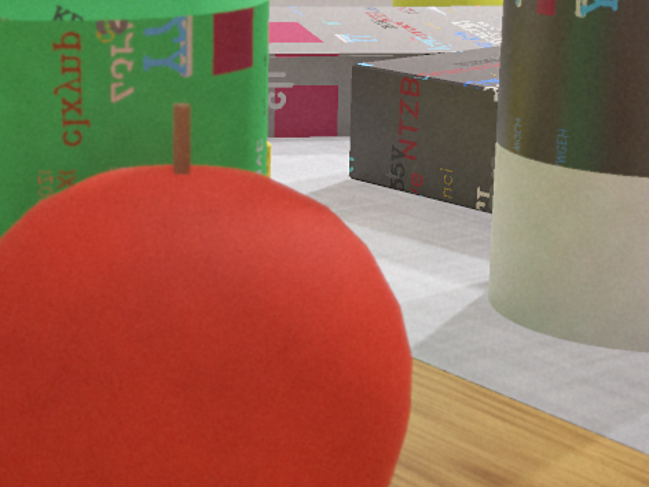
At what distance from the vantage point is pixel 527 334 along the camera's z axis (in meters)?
0.380

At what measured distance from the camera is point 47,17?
0.869 feet

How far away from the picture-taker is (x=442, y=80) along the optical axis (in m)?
0.498

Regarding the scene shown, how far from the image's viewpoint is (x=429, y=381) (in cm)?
34.8

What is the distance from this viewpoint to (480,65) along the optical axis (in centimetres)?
52.7

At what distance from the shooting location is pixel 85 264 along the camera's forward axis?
0.728 feet

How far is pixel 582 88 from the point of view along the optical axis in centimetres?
36.2

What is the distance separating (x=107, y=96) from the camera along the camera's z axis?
270mm

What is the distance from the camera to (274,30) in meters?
0.651
